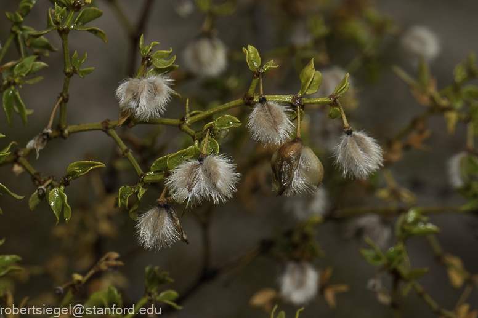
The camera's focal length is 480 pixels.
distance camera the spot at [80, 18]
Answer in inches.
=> 3 inches
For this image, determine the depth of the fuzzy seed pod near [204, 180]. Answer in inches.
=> 3 inches
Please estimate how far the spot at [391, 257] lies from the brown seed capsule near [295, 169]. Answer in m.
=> 0.04 metres
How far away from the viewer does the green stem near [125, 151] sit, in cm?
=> 8 centimetres
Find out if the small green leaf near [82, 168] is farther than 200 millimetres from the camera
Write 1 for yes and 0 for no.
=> 0
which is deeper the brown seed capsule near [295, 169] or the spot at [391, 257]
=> the spot at [391, 257]
